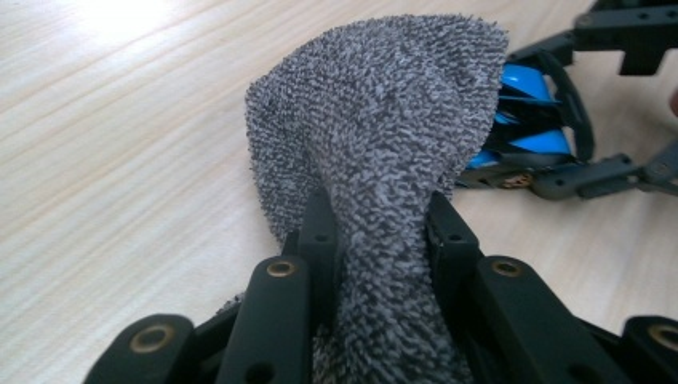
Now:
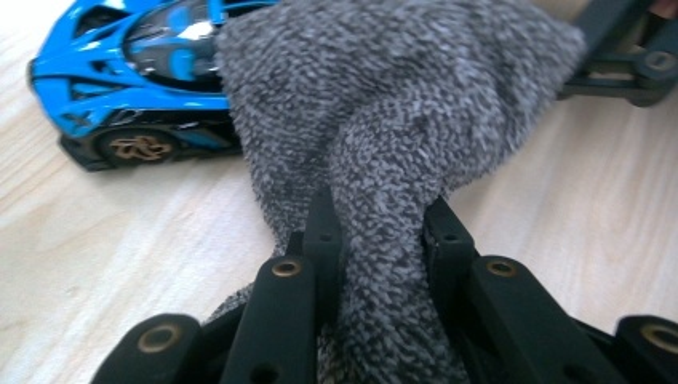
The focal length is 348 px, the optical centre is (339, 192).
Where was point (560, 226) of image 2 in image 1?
[642, 278]
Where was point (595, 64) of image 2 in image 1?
moved
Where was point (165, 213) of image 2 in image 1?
hidden
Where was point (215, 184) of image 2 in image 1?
hidden
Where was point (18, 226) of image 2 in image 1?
[248, 216]
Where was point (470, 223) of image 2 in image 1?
[571, 264]
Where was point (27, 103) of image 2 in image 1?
hidden
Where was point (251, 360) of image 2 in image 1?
on the gripper
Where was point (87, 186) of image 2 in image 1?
hidden
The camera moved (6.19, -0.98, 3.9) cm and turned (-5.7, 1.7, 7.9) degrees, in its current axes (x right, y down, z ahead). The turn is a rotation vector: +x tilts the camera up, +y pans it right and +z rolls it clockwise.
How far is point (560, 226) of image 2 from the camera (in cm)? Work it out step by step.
Match in image 1: (642, 278)
Lens distortion: small
Corrected for the turn = (642, 278) rotated by (5.7, -1.7, -7.9) degrees = (627, 201)
Disparity in x = 627 - 560 = 67 px
Pixels from centre = 627 - 339 = 288 px
Depth = (focal length · move right - pixels from centre · move ahead) / disparity = (348 · 6.19 - 288 · 3.9) / 67 = (2154.12 - 1123.2) / 67 = 1030.92 / 67 = 15.4 cm
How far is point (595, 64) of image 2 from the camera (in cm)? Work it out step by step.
Match in image 1: it moved, so can't triangulate
Depth ≈ 9.2 cm
